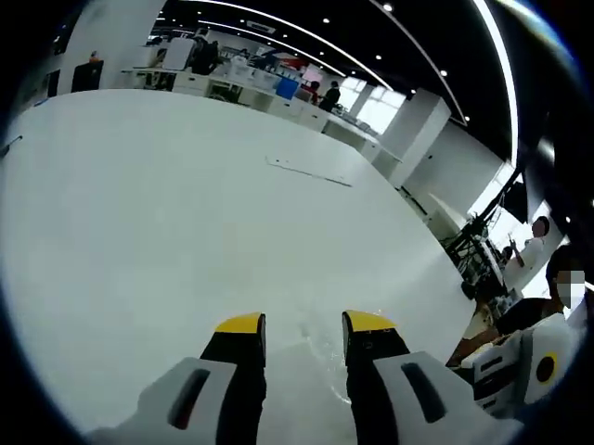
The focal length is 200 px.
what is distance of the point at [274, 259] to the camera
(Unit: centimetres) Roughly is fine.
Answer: 27 cm
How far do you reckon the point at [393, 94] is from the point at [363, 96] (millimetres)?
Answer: 1125 mm
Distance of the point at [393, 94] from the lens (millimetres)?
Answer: 4226 mm
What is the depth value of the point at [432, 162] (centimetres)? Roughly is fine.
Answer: 387 cm
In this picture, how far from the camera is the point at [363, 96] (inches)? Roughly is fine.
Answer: 200 in
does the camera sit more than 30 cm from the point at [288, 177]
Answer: Yes
